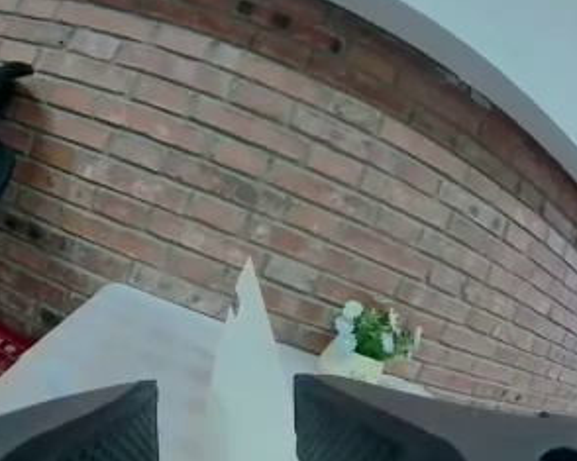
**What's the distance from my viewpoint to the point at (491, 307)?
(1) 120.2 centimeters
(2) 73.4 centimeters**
2

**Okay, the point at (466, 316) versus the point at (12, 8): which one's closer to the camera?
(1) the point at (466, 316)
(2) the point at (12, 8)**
2

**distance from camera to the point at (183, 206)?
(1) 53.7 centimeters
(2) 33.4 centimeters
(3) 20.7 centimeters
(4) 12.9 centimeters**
1

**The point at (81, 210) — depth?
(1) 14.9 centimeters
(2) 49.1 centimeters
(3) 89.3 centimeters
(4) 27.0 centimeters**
2

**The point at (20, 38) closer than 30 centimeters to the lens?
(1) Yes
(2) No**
2

